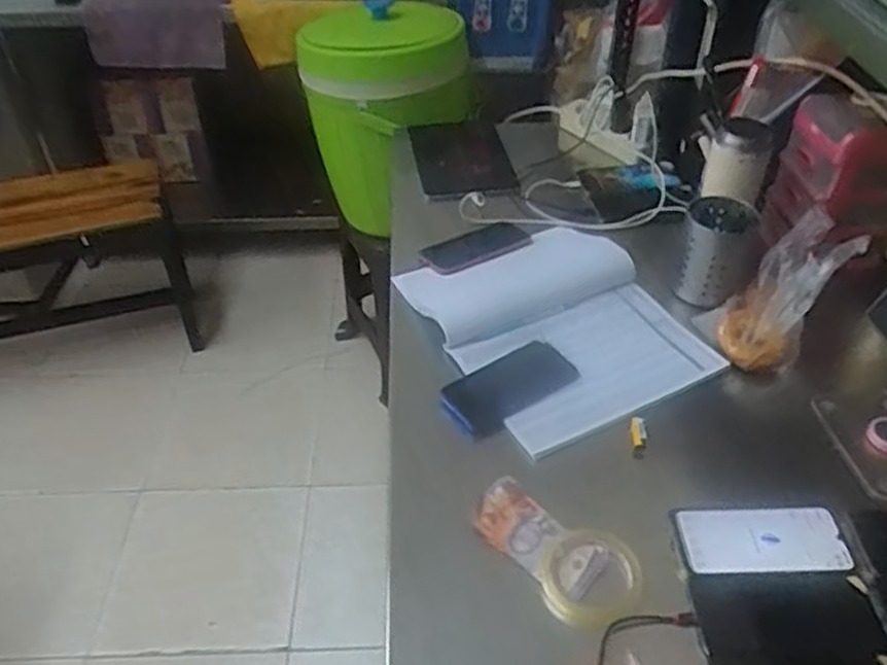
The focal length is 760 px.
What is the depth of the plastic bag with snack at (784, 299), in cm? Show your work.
Edge pixels: (833, 220), (735, 366)
True size parallel to the image plane ≈ 22.3 cm
Size in the image = √((833 − 735)² + (366 − 220)²) = 176 px
Distance = focal length × true size / size in the image = 760 × 22.3 / 176 = 96.3 cm
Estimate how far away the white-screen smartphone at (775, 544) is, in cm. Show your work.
Edge pixels: (681, 544), (844, 540)
True size parallel to the image plane ≈ 16.5 cm
Size in the image = √((844 − 681)² + (544 − 540)²) = 163 px
Distance = focal length × true size / size in the image = 760 × 16.5 / 163 = 76.9 cm
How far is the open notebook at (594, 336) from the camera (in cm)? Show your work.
Edge pixels: (393, 277), (726, 366)
True size parallel to the image plane ≈ 45.6 cm
Size in the image = √((726 − 393)² + (366 − 277)²) = 345 px
Distance = focal length × true size / size in the image = 760 × 45.6 / 345 = 100.5 cm
